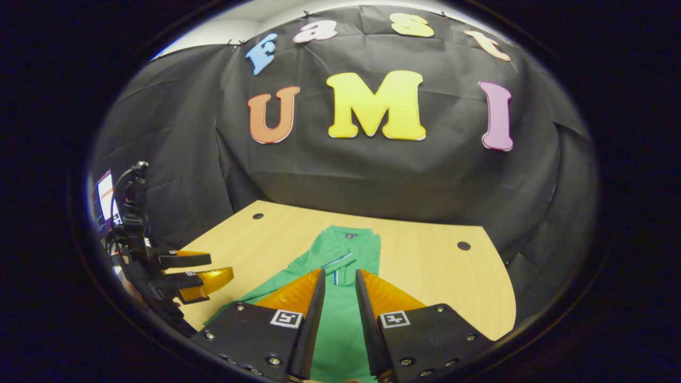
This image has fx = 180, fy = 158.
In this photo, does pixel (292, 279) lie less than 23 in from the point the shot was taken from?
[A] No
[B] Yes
[B]
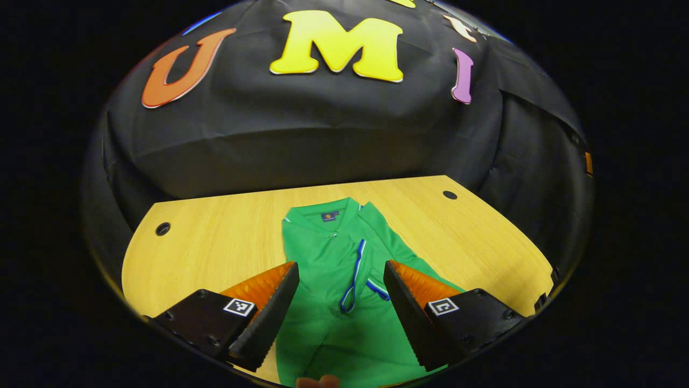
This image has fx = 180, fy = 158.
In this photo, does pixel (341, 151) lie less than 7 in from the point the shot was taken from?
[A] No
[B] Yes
[A]
